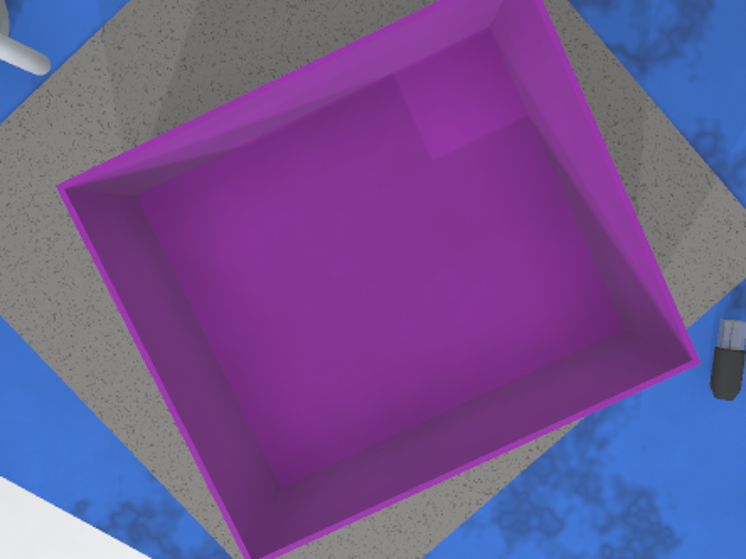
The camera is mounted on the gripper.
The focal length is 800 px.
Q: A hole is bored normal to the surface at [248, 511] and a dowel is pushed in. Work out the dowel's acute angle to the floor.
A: 0 deg
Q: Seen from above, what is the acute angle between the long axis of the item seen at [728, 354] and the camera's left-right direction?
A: 85 deg
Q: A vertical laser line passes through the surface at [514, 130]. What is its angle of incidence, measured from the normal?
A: 0 deg
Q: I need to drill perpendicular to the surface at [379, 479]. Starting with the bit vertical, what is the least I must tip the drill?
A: 90 deg
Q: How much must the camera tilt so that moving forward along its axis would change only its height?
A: 4 deg
